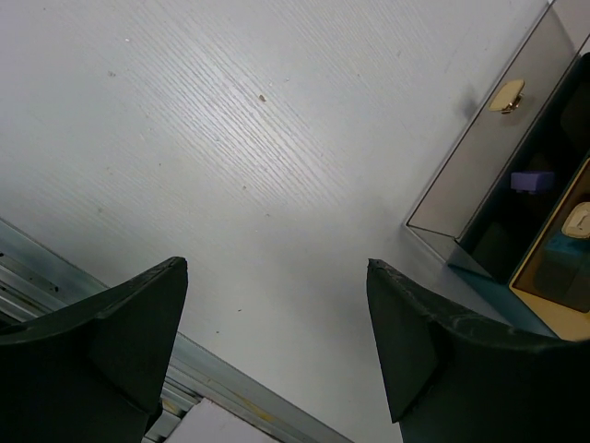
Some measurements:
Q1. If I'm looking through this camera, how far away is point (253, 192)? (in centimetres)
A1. Point (253, 192) has a depth from the camera of 33.0 cm.

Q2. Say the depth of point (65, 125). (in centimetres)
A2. Point (65, 125) sits 26.8 cm from the camera.

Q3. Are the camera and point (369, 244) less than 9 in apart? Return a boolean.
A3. False

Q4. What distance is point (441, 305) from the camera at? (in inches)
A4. The camera is separated from point (441, 305) by 3.7 in.

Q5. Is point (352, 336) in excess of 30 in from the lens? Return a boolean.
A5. False

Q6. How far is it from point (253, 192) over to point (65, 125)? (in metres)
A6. The distance separating point (253, 192) and point (65, 125) is roughly 0.155 m.

